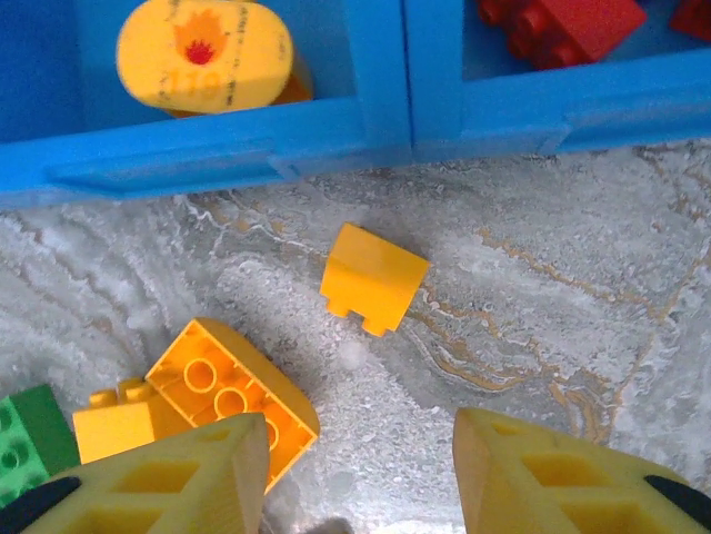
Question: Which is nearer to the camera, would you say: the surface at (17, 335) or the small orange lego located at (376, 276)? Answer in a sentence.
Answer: In the depth comparison of the surface at (17, 335) and the small orange lego located at (376, 276), the closer one is the small orange lego located at (376, 276).

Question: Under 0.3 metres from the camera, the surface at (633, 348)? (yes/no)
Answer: yes

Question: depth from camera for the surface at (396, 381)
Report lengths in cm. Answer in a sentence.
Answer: The distance between the lens and the surface at (396, 381) is 17.5 centimetres.

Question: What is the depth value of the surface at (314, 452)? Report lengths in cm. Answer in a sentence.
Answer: Measured from the camera, the surface at (314, 452) is 18.0 centimetres away.

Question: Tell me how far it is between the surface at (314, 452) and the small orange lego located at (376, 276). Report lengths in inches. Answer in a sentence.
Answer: The real-world distance between the surface at (314, 452) and the small orange lego located at (376, 276) is approximately 3.4 inches.

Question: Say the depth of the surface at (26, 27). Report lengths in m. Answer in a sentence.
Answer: Measured from the camera, the surface at (26, 27) is 0.165 metres away.

